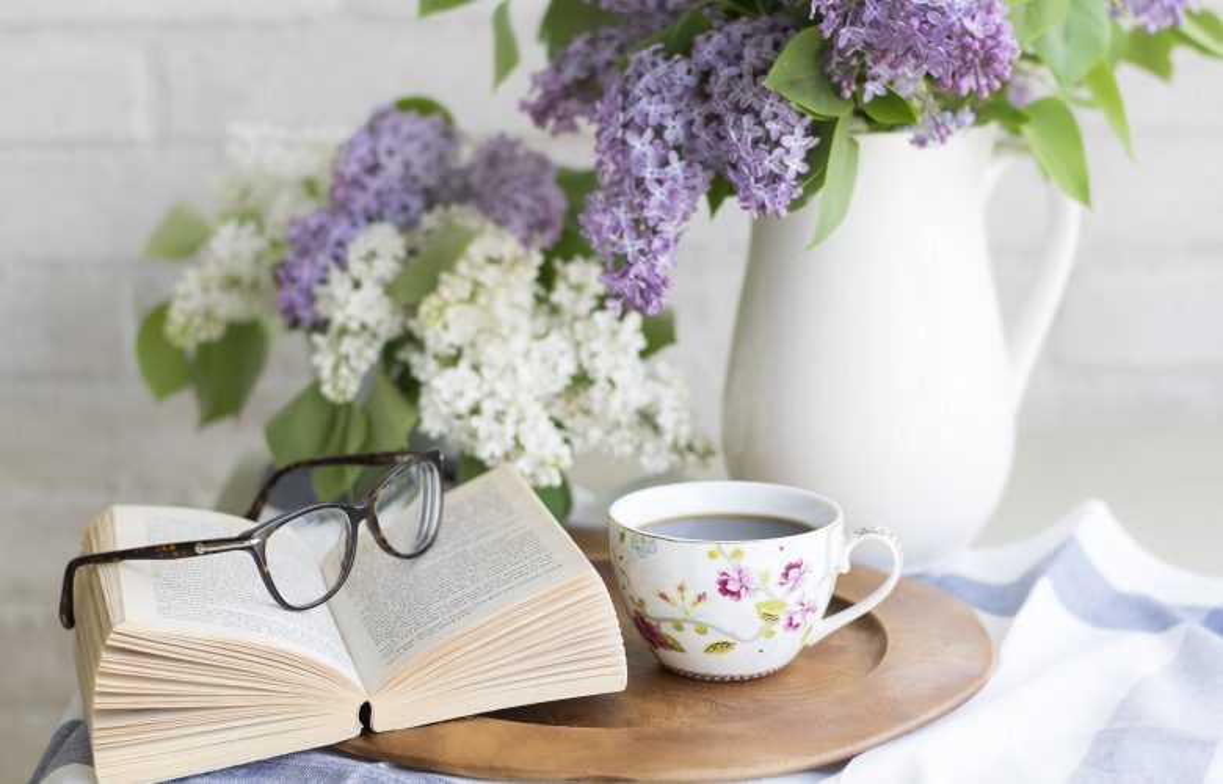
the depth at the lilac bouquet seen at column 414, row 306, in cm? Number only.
106.7
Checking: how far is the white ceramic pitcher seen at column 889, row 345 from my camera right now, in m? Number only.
0.984
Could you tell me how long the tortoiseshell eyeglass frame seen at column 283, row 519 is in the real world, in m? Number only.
0.158
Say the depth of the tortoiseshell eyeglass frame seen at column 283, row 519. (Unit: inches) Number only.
32.8
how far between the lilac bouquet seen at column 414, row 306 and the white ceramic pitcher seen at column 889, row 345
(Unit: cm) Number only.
24.1
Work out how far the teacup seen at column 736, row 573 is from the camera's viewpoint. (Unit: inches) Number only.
32.8
